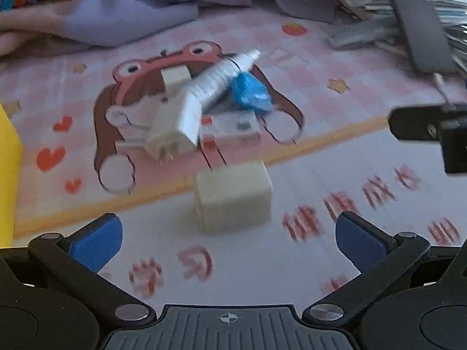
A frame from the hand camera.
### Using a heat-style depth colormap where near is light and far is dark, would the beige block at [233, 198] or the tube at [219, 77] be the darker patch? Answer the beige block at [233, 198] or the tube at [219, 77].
The tube

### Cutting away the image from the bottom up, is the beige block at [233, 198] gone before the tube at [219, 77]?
Yes

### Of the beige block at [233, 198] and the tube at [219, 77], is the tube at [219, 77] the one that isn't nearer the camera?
Yes

